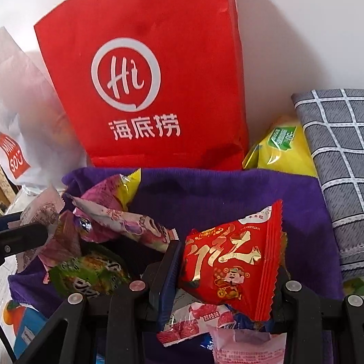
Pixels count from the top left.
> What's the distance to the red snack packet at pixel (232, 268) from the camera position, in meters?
0.080 meters
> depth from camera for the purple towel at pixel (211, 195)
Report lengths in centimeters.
24.0 centimeters
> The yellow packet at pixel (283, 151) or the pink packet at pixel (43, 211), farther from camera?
the yellow packet
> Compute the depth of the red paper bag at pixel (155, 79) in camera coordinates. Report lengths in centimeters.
18.8 centimeters
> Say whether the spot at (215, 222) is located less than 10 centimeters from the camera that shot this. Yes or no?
no
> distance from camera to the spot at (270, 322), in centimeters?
6.0 centimeters
